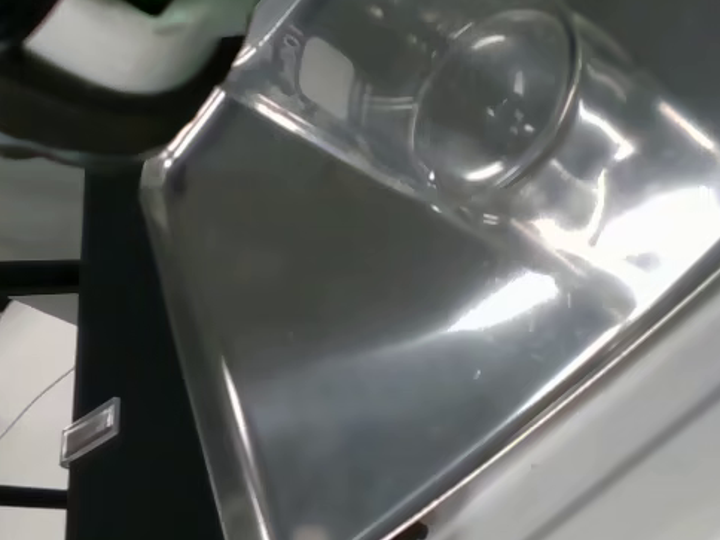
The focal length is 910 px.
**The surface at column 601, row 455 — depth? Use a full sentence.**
Measured from the camera, the surface at column 601, row 455 is 16.1 cm away.

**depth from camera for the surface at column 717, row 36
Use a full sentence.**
From where the picture was taken, the surface at column 717, row 36 is about 16.5 cm away.

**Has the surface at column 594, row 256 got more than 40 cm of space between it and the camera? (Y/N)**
N

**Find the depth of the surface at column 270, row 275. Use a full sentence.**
The estimated depth of the surface at column 270, row 275 from the camera is 23.2 cm.

